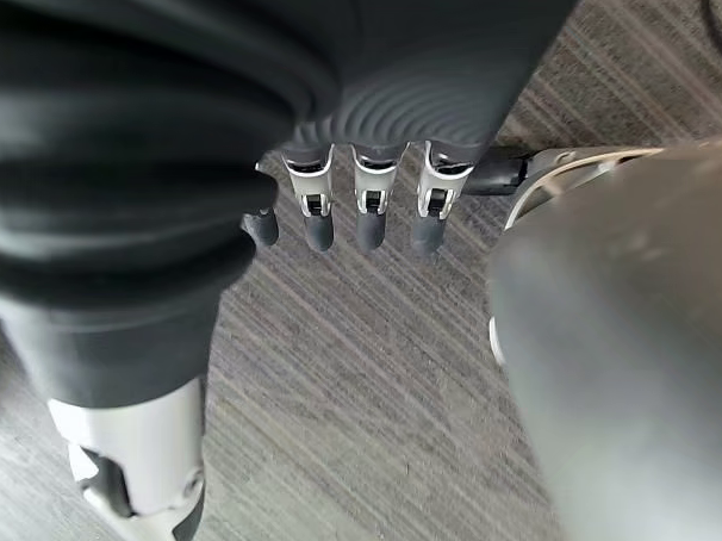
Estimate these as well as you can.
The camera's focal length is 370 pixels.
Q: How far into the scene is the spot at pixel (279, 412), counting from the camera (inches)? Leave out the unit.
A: 28.3
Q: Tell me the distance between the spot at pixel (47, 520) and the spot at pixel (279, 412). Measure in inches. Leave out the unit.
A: 30.7
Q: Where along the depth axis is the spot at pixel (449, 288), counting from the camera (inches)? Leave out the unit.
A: 24.8
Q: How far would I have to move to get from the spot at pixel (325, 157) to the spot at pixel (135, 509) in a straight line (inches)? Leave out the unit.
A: 4.7
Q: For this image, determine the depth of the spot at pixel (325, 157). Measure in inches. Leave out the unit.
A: 5.6
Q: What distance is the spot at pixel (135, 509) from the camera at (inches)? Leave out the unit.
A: 2.5
